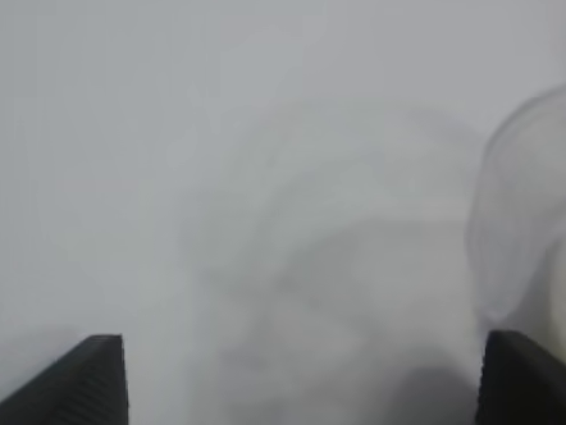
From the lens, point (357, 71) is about 21.0 centimeters away.
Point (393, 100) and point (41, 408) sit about 14.1 centimeters from each other.
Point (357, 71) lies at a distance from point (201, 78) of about 5.0 centimeters.
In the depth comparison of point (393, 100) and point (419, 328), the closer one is point (419, 328).
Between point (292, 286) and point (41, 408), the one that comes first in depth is point (41, 408).
